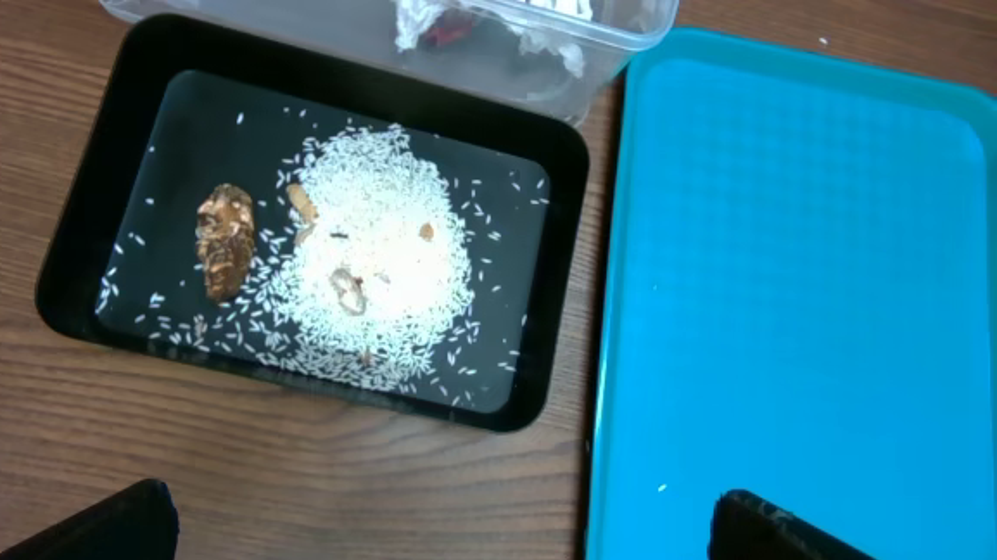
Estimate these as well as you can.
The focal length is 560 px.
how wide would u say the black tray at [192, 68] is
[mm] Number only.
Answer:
189
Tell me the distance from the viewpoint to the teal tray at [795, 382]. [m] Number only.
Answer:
0.368
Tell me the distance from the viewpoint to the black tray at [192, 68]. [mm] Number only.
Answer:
340
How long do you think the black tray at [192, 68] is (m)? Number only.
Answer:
0.273
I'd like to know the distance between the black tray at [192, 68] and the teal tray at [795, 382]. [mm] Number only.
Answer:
433
